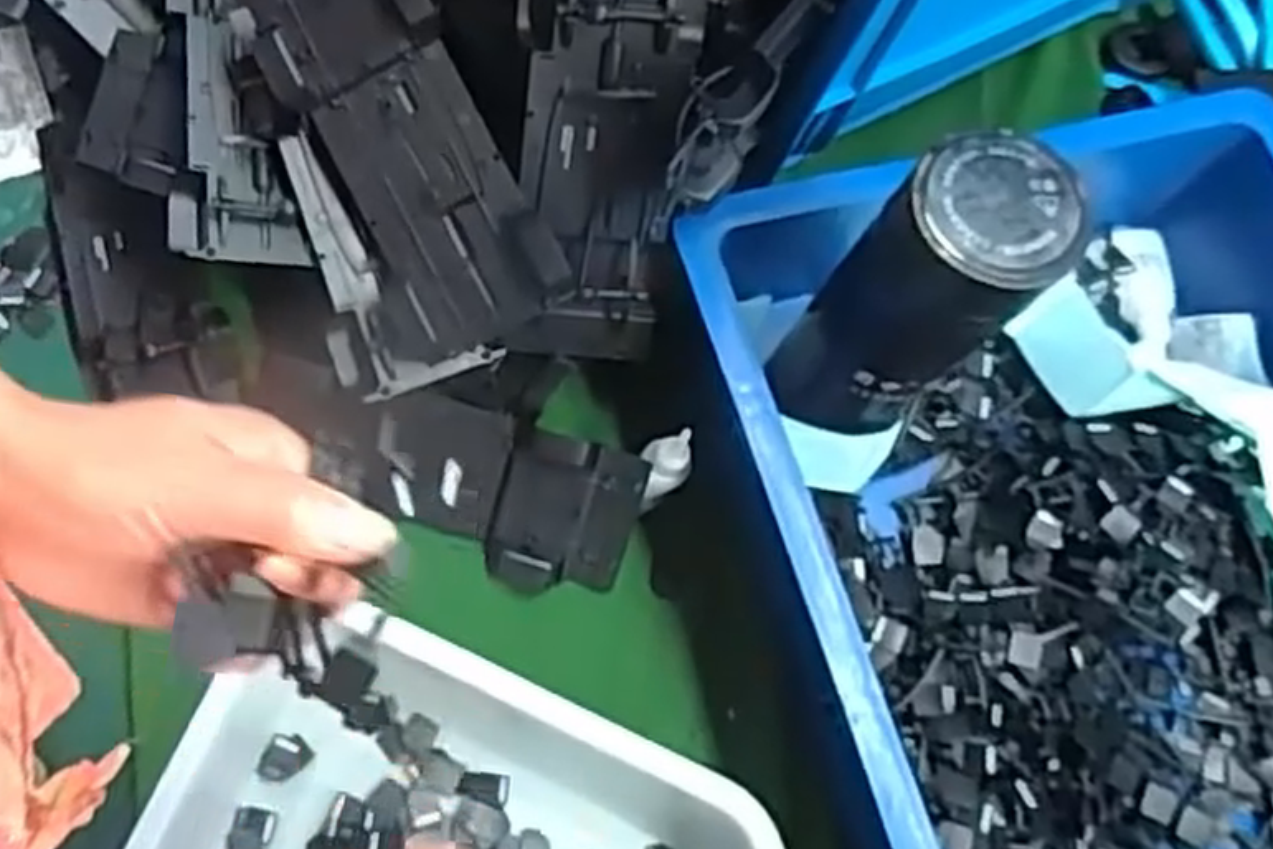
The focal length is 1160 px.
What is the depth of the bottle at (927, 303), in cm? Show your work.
Opposite edges: (779, 412), (1063, 157)
Physical size ≈ 16.2 cm
Size in the image = √((1063 − 779)² + (412 − 157)²) = 382 px
Distance = focal length × physical size ÷ size in the image = 1160 × 16.2 ÷ 382 = 49.2 cm
